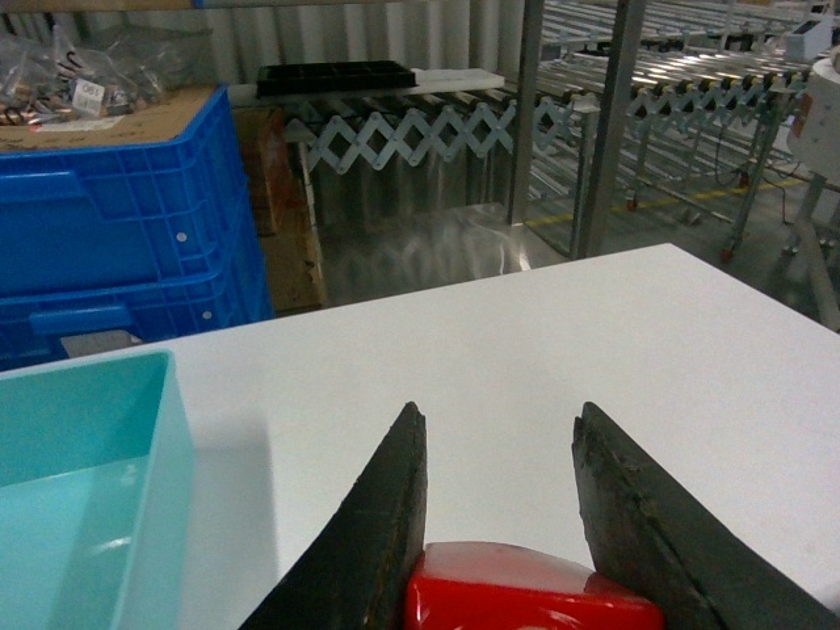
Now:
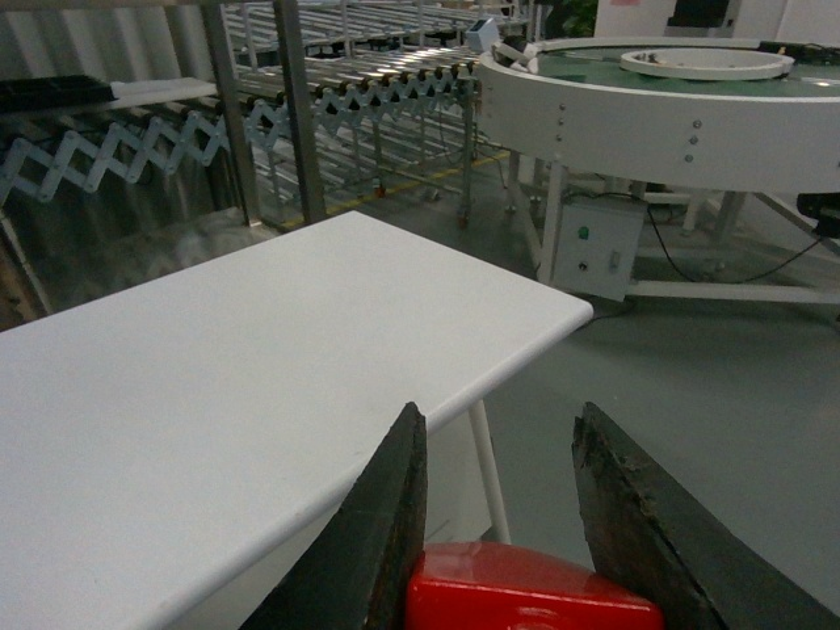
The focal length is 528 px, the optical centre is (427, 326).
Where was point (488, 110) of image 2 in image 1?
[816, 134]
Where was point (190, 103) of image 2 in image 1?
[479, 94]
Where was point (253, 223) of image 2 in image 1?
[515, 223]
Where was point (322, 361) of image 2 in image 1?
[661, 437]
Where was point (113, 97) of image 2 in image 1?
[415, 83]
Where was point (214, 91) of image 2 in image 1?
[503, 84]
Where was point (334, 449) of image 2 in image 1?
hidden
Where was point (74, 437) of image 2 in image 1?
hidden
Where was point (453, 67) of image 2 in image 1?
[766, 77]
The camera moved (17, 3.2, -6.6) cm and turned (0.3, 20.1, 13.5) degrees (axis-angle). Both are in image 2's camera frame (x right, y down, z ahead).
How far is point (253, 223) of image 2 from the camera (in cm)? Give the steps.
Match in image 1: (515, 223)
Lens distortion: small
Without the rotation = (515, 223) rotated by (-0.3, -20.1, -13.5) degrees = (303, 229)
Parallax in x = 303 − 253 = 50 px
Pixels from centre = 303 − 427 = -124 px
Depth = (focal length × move right − pixels from centre × move ahead) ÷ parallax = (528 × 17 − (-124) × (-6.6)) ÷ 50 = (8976 − 818.4) ÷ 50 = 8157.6 ÷ 50 = 163.2 cm
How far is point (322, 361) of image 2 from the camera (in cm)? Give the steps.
Match in image 1: (661, 437)
Lens distortion: small
Without the rotation = (661, 437) rotated by (-0.3, -20.1, -13.5) degrees = (481, 398)
Parallax in x = 481 − 322 = 159 px
Pixels from centre = 481 − 427 = 54 px
Depth = (focal length × move right − pixels from centre × move ahead) ÷ parallax = (528 × 17 − 54 × (-6.6)) ÷ 159 = (8976 − (-356.4)) ÷ 159 = 9332.4 ÷ 159 = 58.7 cm
